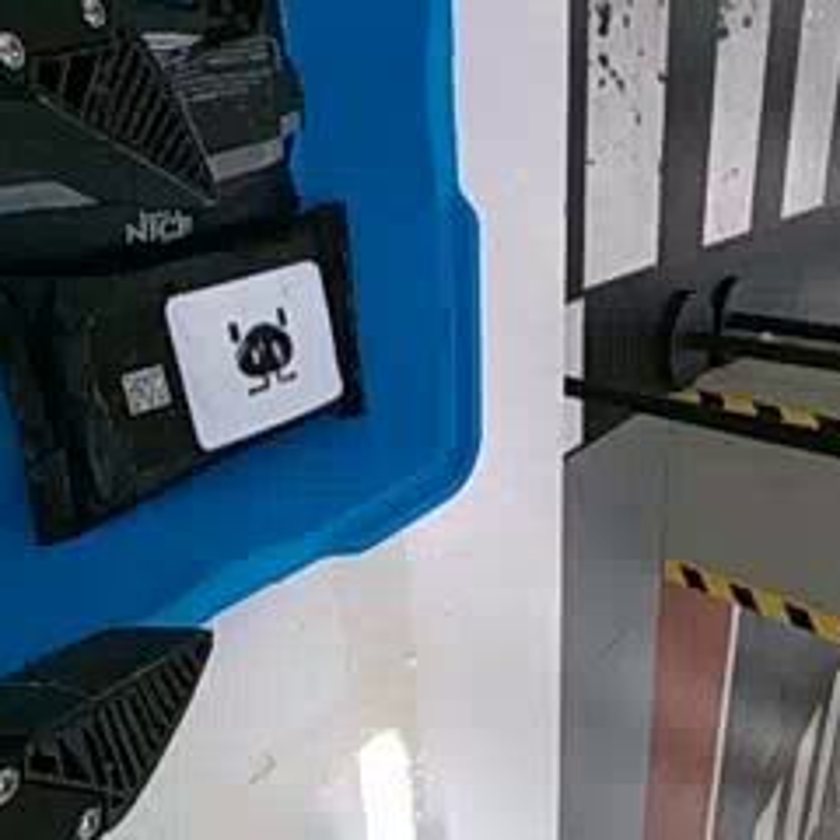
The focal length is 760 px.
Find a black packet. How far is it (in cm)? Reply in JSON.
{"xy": [71, 327], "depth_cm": 23.4}
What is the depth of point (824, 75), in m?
3.04
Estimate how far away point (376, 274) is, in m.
0.31
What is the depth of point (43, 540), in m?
0.25
